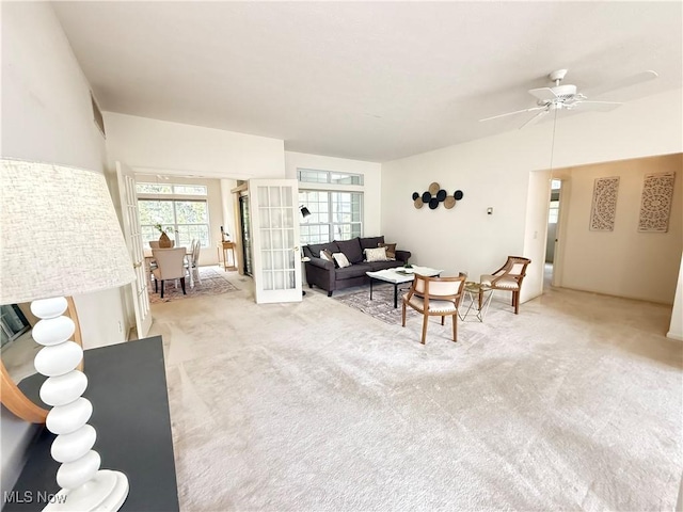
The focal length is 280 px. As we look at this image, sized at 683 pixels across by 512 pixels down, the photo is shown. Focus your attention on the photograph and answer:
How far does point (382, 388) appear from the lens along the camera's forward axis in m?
2.32

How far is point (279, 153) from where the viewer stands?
183 inches

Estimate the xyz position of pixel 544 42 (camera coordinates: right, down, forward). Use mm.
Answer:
(1497, -1576, 2049)

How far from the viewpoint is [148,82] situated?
266 cm

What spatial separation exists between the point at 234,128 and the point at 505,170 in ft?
13.8

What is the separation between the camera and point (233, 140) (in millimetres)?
4203

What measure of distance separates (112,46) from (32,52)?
832 millimetres

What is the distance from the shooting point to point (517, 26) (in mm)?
1872

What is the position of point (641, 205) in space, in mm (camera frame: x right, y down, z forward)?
(4812, -812, 4457)

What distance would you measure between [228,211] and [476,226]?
6.49m

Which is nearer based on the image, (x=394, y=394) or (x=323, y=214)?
(x=394, y=394)

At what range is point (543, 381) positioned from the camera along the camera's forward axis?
2393mm

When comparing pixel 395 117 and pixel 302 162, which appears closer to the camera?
pixel 395 117

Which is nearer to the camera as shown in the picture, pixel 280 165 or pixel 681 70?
pixel 681 70

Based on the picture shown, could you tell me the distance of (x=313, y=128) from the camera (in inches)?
159

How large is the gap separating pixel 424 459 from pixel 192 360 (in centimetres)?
229

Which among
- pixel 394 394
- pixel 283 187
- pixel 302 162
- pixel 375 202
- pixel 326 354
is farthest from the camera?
pixel 375 202

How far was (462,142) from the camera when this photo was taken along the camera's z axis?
491 centimetres

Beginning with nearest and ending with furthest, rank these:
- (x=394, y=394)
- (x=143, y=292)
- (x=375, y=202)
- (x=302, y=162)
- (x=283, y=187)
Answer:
1. (x=394, y=394)
2. (x=143, y=292)
3. (x=283, y=187)
4. (x=302, y=162)
5. (x=375, y=202)

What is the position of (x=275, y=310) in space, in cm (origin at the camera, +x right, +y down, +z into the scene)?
(-100, 84, 425)

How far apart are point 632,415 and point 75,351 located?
316 centimetres

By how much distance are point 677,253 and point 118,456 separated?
6599mm

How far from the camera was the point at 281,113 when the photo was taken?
11.3 ft
